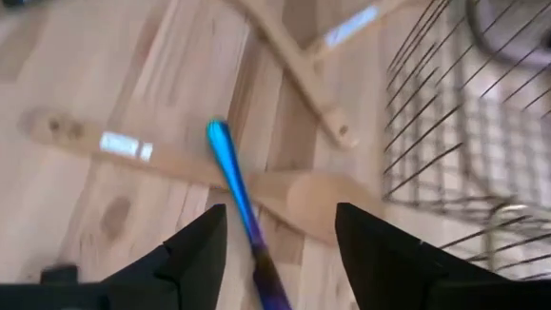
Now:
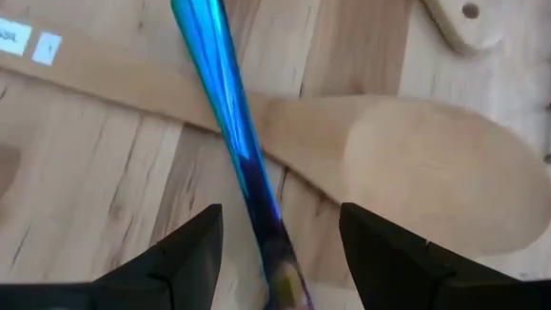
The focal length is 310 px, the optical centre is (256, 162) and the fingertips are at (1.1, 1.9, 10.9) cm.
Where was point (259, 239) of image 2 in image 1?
[250, 239]
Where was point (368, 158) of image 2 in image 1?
[300, 200]
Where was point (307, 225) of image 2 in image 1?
[271, 235]
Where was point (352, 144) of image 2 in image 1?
[291, 193]
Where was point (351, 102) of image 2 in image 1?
[291, 173]
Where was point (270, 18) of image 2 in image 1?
[250, 131]
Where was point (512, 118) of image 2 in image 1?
[366, 179]
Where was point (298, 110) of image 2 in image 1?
[265, 178]
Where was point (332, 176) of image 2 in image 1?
[283, 209]
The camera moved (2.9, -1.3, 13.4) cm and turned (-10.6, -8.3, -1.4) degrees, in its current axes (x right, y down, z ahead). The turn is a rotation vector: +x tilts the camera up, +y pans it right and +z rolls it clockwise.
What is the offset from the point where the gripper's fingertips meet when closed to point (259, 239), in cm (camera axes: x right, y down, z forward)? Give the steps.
In image 1: (250, 239)
Lens distortion: small
With the camera's turn undone = (250, 239) rotated by (10.6, 8.3, 1.4) degrees = (294, 181)
Parallax in y = 181 - 239 = -58 px
Pixels from centre = 181 - 162 = 19 px
Depth = (focal length * move down - pixels from centre * move ahead) / parallax = (310 * (-1.3) - 19 * 13.4) / (-58) = (-403 - 254.6) / (-58) = -657.6 / (-58) = 11.3 cm
Right of the camera = (x - centre x) * depth / focal length = (259 - 256) * 11.3 / 310 = 0.1 cm
Down from the camera = (y - centre y) * depth / focal length = (239 - 162) * 11.3 / 310 = 2.8 cm
From the fingertips = (right, down, depth) - fingertips = (0.1, 2.8, 11.3) - (1.1, 1.9, 10.9) = (-1.0, 0.9, 0.4) cm
Between the fingers? maybe
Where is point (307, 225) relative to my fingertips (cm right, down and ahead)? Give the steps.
In image 1: (271, 235)
Lens distortion: small
With the camera's turn undone = (271, 235) rotated by (10.6, 8.3, 1.4) degrees = (315, 178)
Parallax in y = 178 - 225 = -47 px
Pixels from centre = 178 - 162 = 16 px
Depth = (focal length * move down - pixels from centre * move ahead) / parallax = (310 * (-1.3) - 16 * 13.4) / (-47) = (-403 - 214.4) / (-47) = -617.4 / (-47) = 13.1 cm
Right of the camera = (x - centre x) * depth / focal length = (307 - 256) * 13.1 / 310 = 2.2 cm
Down from the camera = (y - centre y) * depth / focal length = (225 - 162) * 13.1 / 310 = 2.7 cm
From the fingertips = (right, down, depth) - fingertips = (2.2, 2.7, 13.1) - (1.1, 1.9, 10.9) = (1.1, 0.8, 2.2) cm
Between the fingers? no
